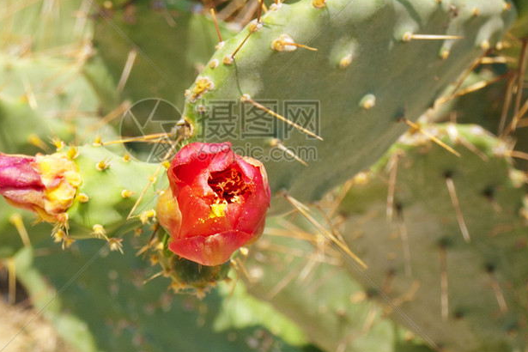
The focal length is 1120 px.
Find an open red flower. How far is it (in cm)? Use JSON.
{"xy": [213, 202], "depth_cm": 40.6}
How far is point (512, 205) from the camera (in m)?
0.627
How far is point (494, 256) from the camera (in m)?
0.643
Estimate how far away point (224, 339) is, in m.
0.733
